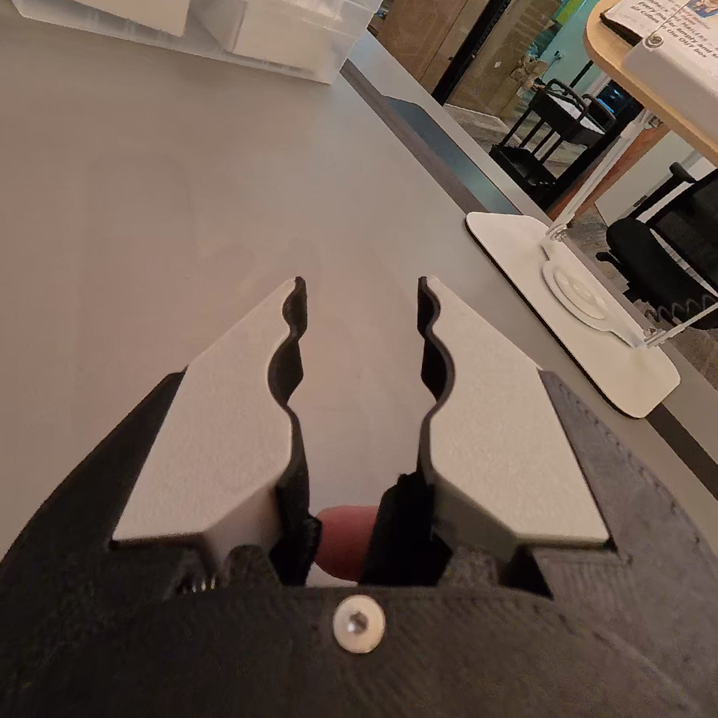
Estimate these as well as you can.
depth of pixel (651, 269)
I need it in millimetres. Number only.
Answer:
1585
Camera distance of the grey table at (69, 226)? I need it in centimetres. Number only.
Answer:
18.9
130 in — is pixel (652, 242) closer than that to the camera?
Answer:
yes
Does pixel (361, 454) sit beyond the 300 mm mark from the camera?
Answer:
no
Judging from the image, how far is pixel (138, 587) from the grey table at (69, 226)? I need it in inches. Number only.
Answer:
7.3
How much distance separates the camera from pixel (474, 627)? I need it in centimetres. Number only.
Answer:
5.2
